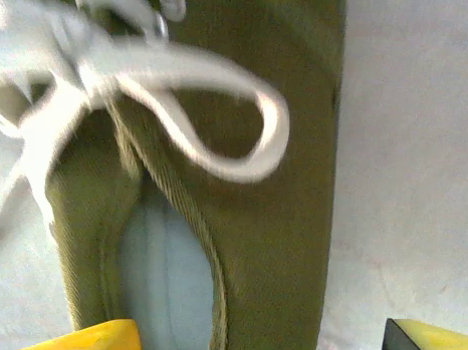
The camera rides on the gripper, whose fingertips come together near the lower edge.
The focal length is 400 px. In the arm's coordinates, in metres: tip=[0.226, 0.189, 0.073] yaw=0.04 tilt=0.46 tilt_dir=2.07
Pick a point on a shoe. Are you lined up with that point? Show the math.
Shoe: at (203, 246)
Where the gripper would land: (271, 321)
Offset right in the picture ≈ -0.017 m
Offset up in the picture ≈ 0.020 m
Picture right, in the arm's axes = (cos(yaw), sin(yaw)) = (cos(0.04), sin(0.04)) = (0.999, 0.040)
Picture up, in the arm's axes = (-sin(yaw), cos(yaw)) = (-0.040, 0.999)
Move = offset right × picture right + offset up × picture up = -0.017 × (0.999, 0.040) + 0.020 × (-0.040, 0.999) = (-0.018, 0.019) m
Target = tip + move = (0.226, 0.189) + (-0.018, 0.019) = (0.208, 0.208) m
Length of the move = √((-0.018)² + 0.019²) = 0.026 m
Lined up (within 0.02 m)? 0.026 ≥ 0.02, so no
